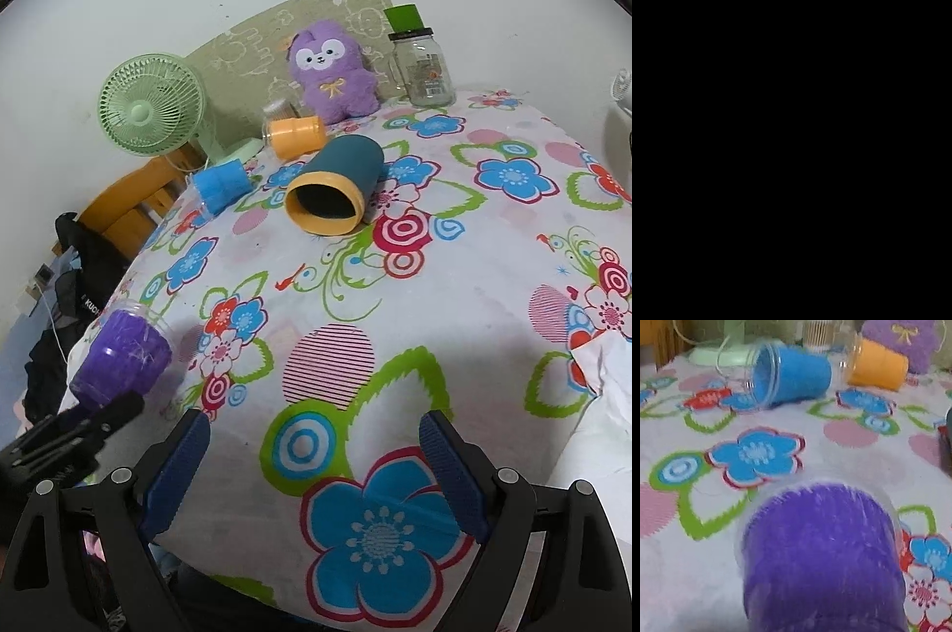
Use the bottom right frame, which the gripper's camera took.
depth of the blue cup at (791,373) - 33.4 cm.
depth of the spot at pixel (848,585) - 8.6 cm.
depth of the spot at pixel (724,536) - 20.3 cm.
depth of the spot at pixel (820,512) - 10.9 cm.
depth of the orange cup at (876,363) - 40.4 cm.
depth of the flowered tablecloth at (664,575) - 17.6 cm.
